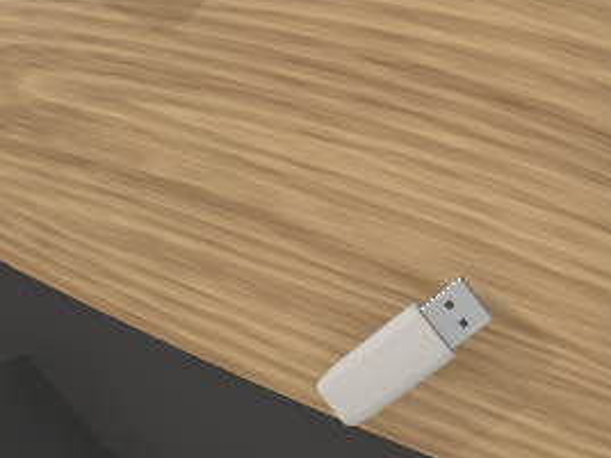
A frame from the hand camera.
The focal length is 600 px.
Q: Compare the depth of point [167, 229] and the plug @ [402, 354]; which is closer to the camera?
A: the plug @ [402, 354]
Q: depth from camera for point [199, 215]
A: That's 0.162 m.
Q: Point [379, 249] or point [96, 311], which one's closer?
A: That's point [379, 249].
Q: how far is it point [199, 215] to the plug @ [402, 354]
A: Looks like 0.067 m.
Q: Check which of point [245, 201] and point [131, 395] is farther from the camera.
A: Point [131, 395], I'd say.
